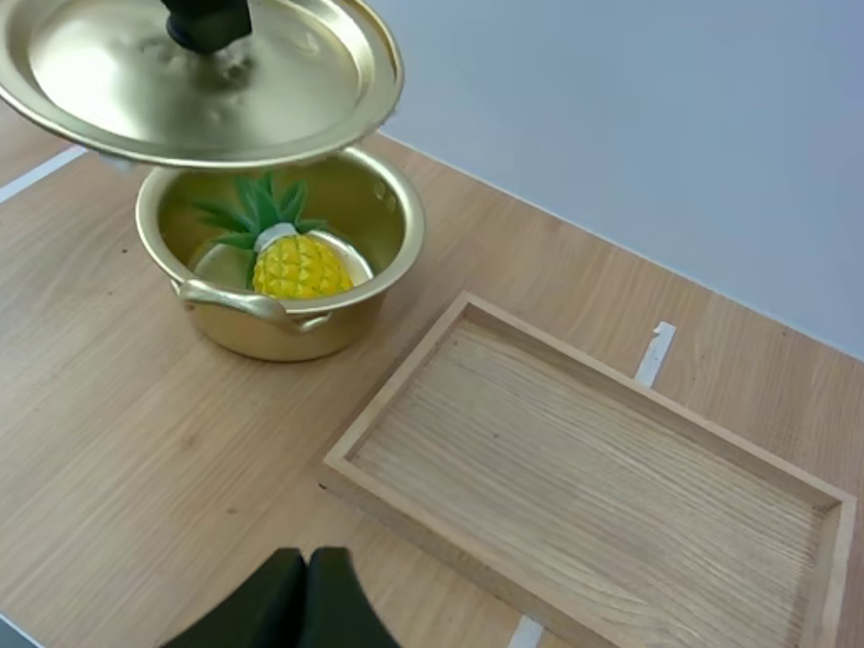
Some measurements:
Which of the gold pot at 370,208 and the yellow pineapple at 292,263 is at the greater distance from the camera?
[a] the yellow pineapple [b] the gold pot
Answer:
b
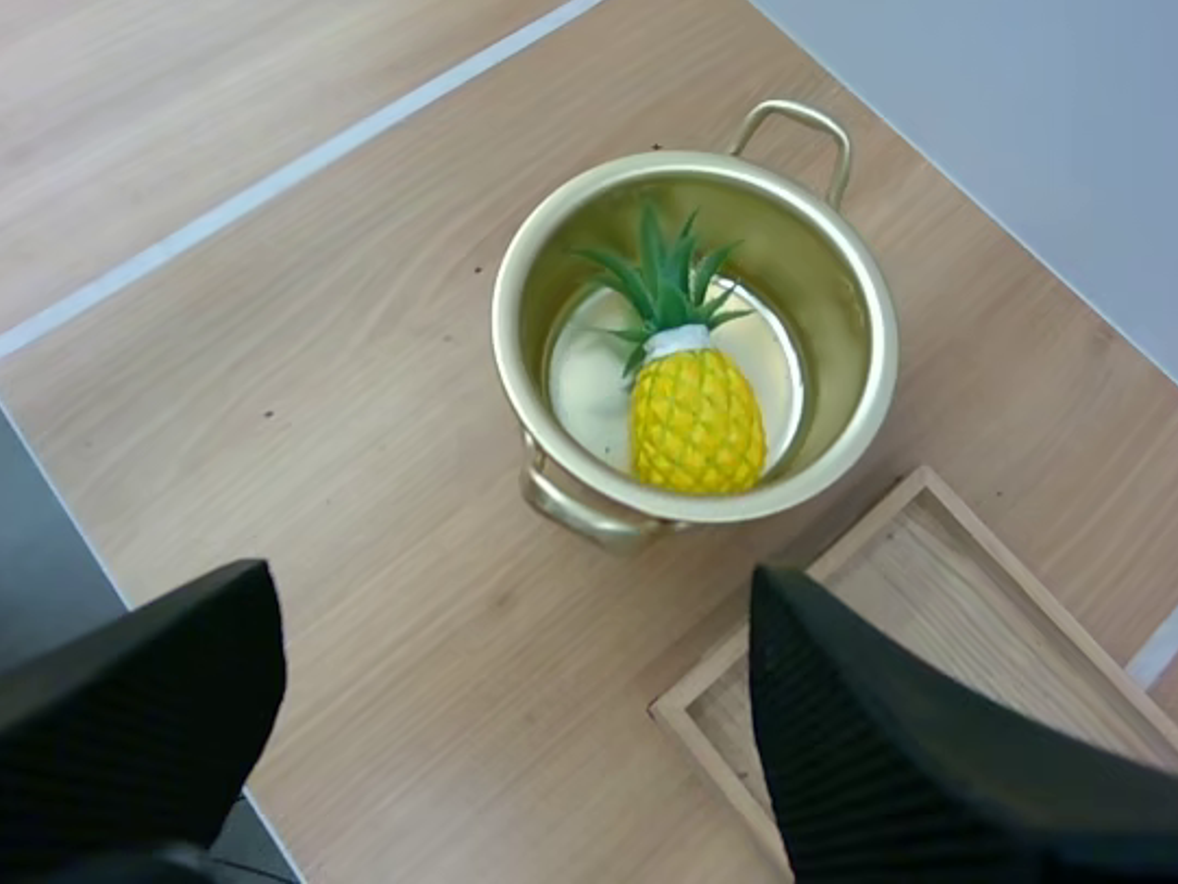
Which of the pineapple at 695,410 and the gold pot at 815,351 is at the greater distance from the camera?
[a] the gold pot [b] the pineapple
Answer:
a
